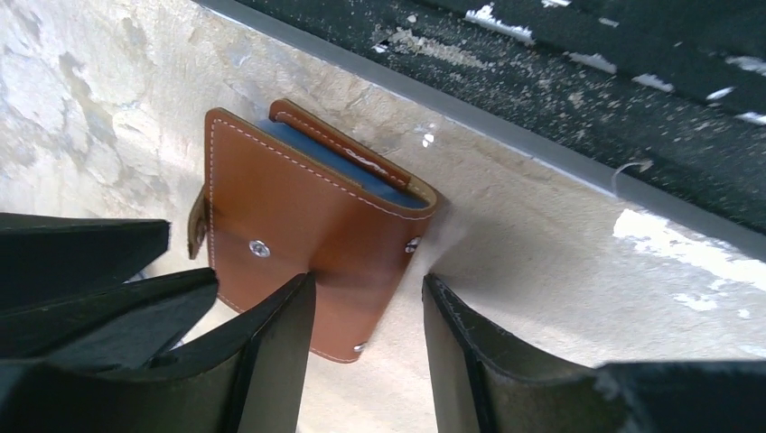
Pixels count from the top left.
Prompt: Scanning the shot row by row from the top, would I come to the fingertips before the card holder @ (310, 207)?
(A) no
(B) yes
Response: (A)

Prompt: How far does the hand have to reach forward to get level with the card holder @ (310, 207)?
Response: 0.9 cm

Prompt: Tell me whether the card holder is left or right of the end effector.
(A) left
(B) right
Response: (A)

